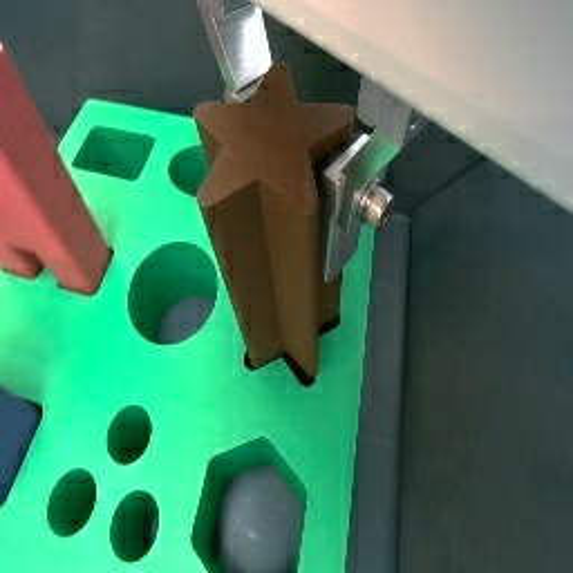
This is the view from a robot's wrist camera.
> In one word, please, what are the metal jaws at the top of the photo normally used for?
Gripping
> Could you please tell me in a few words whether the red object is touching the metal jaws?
No, it isn't.
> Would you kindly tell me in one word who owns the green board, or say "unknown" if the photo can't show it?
Unknown
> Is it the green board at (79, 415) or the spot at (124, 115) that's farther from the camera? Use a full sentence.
Comparing how far the green board at (79, 415) and the spot at (124, 115) are from the camera, the farther is the spot at (124, 115).
